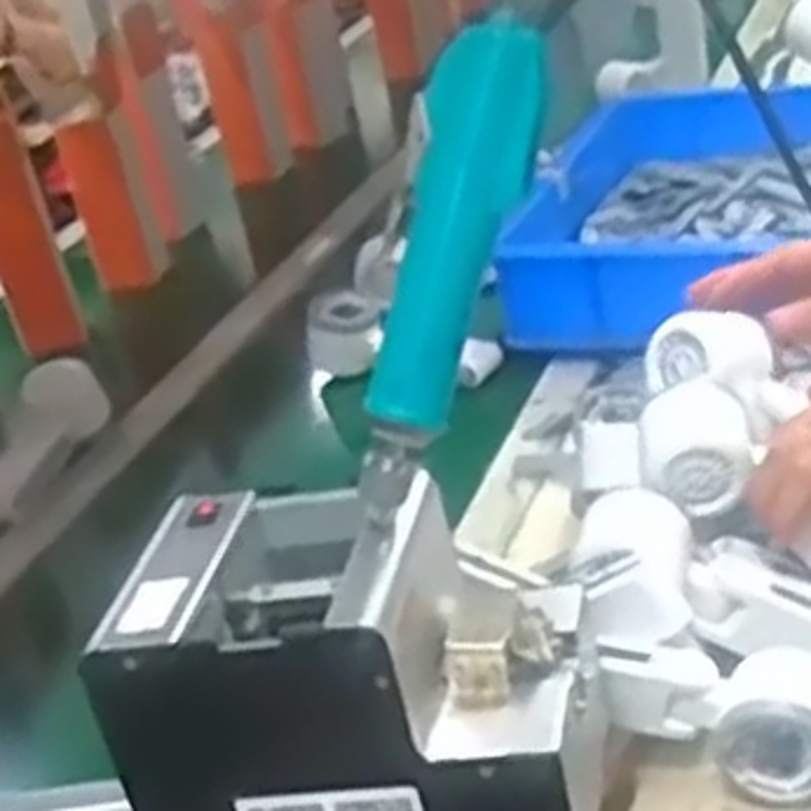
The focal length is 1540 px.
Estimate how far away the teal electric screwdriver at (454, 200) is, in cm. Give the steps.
Edge pixels: (501, 14), (421, 435)
True size parallel to the image plane ≈ 16.7 cm
Apparent size = √((501 − 421)² + (435 − 14)²) = 429 px
Distance from the camera = focal length × true size / apparent size = 1540 × 16.7 / 429 = 59.9 cm
